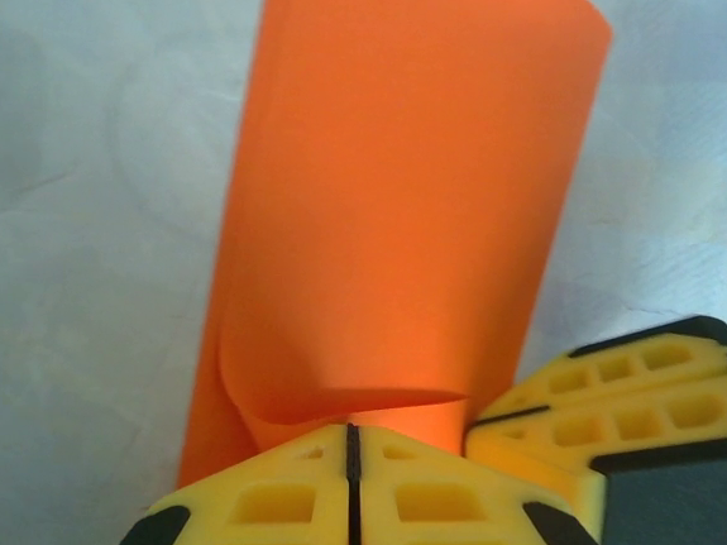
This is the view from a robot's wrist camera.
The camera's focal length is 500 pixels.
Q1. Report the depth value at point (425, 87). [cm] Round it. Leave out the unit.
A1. 10

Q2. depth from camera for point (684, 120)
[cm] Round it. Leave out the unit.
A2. 19

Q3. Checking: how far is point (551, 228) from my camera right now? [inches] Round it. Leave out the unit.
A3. 5

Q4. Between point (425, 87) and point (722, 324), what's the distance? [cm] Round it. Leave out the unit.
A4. 10

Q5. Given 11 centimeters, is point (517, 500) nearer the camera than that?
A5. yes

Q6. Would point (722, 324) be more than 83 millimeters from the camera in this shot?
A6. yes

